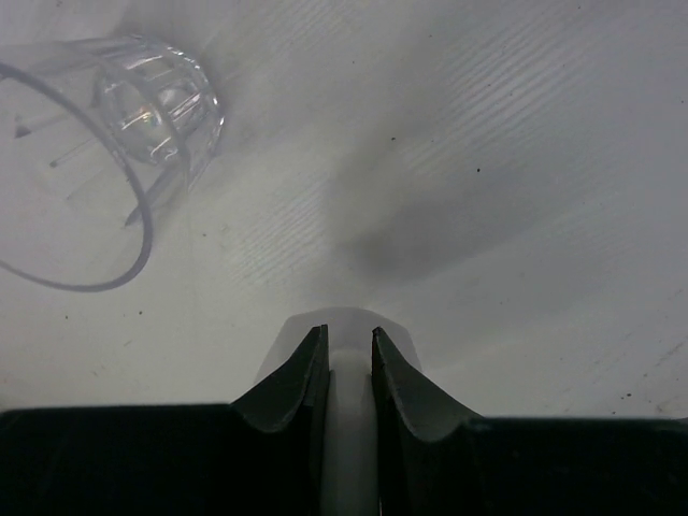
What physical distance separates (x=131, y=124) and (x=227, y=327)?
147 mm

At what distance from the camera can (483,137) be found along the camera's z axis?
19.5 centimetres

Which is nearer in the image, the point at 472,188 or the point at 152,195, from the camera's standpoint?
the point at 472,188

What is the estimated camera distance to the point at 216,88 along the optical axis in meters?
0.196

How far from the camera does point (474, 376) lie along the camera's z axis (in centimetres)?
30.0

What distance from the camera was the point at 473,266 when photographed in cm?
24.0

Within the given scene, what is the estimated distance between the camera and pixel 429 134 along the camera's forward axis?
197mm

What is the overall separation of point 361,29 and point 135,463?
7.02 inches

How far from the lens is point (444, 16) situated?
167mm

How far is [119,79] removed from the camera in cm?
19.9

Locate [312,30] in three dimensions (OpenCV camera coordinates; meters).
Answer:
(-0.017, -0.098, 0.176)

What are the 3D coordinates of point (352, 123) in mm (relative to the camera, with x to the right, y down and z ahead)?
(0, -67, 198)

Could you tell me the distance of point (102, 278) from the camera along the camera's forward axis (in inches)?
11.27

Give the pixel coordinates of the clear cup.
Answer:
(117, 129)

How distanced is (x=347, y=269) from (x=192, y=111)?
0.118 meters

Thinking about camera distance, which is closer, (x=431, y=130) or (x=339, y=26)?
(x=339, y=26)

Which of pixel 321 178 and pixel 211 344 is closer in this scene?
pixel 321 178

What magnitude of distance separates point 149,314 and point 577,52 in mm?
298
